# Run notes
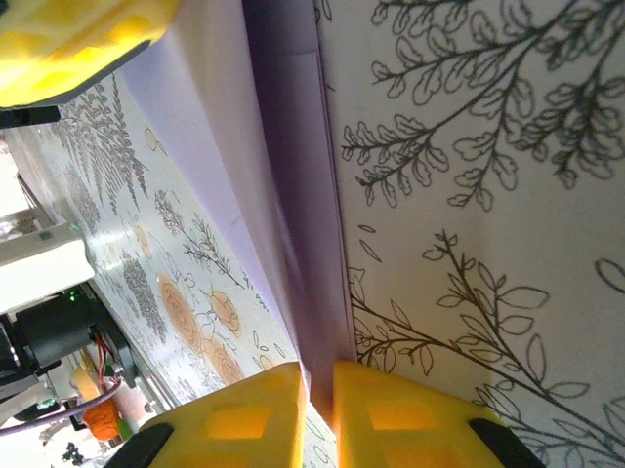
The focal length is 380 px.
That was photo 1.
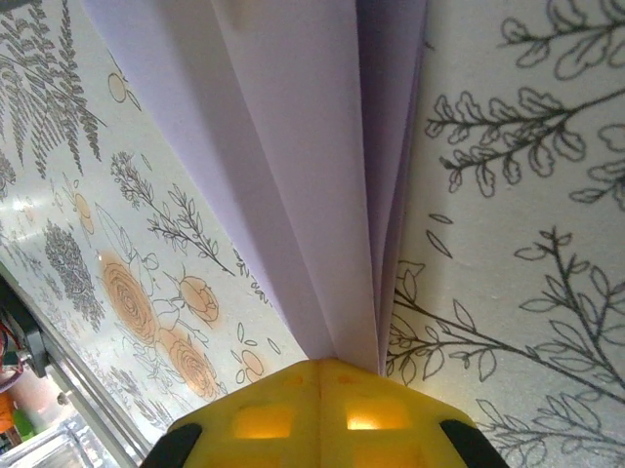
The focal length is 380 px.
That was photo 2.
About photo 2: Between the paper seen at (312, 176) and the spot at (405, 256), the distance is 2 cm.
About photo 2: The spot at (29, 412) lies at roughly 57 cm from the camera.
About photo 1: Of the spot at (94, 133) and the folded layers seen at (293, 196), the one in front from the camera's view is the folded layers seen at (293, 196).
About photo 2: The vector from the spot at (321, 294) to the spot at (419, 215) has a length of 3 cm.
